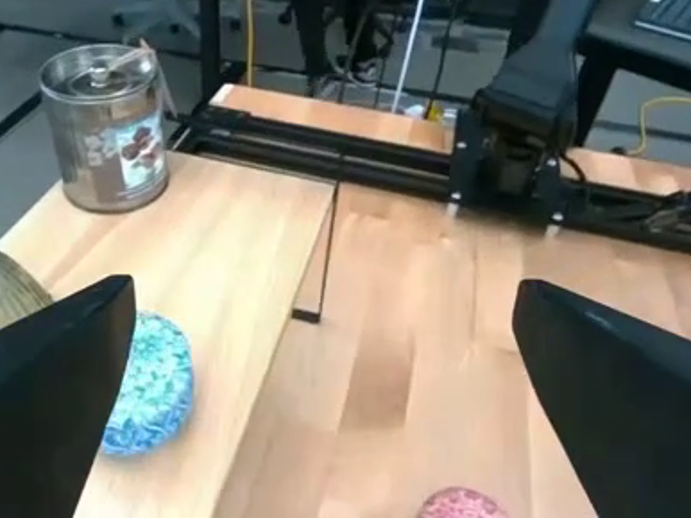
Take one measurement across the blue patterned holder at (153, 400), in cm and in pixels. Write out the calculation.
Physical span ≈ 5.8 cm
Edge pixels: (137, 454), (174, 325)
Span in pixels = √((174 - 137)² + (454 - 325)²) = 134 px
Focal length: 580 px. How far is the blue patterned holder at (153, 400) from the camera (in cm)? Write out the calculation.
Distance from the camera = focal length · physical span / span in pixels = 580 · 5.8 / 134 = 25.1 cm
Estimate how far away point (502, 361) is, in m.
0.494
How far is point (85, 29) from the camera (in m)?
3.041
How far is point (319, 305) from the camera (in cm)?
53.4
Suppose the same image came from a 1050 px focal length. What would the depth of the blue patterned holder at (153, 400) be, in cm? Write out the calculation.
Distance from the camera = focal length · physical span / span in pixels = 1050 · 5.8 / 134 = 45.4 cm
